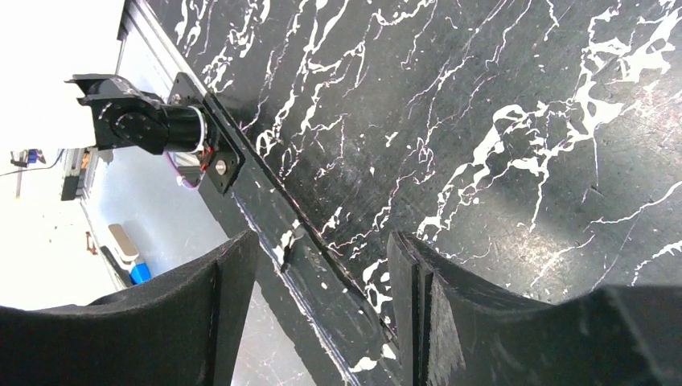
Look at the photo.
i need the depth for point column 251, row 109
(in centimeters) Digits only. 42.7
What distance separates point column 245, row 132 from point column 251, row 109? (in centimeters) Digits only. 2.9
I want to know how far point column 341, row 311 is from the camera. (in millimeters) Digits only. 368
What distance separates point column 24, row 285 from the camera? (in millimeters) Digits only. 1988
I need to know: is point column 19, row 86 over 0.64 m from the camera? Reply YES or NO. NO
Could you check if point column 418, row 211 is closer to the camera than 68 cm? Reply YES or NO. YES
